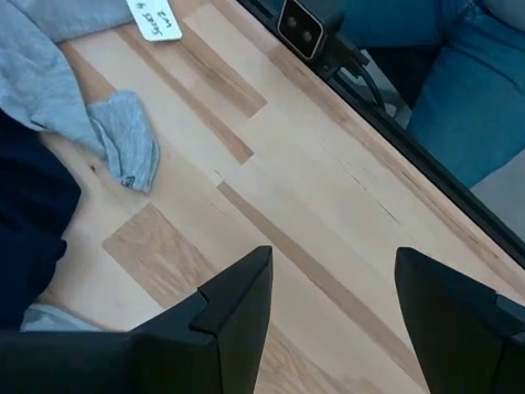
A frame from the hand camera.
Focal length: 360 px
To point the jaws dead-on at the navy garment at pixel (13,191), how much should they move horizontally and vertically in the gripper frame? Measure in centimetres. The gripper should go 20.3 cm left and 2.0 cm down.
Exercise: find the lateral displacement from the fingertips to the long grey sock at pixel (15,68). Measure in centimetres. Should be 22.0 cm left.
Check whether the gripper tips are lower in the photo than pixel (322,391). No.
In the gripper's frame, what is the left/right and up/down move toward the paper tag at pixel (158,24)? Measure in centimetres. The alignment correction needed for the paper tag at pixel (158,24) in the end effector's frame is 13.6 cm left and 9.2 cm up.
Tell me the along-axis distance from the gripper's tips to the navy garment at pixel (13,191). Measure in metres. About 0.125 m.
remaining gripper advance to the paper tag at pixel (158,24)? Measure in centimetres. Around 24.3 cm to go.
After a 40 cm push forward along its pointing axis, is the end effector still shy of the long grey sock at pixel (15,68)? No
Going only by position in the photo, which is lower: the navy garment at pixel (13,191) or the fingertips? In the photo, the fingertips appear lower than the navy garment at pixel (13,191).
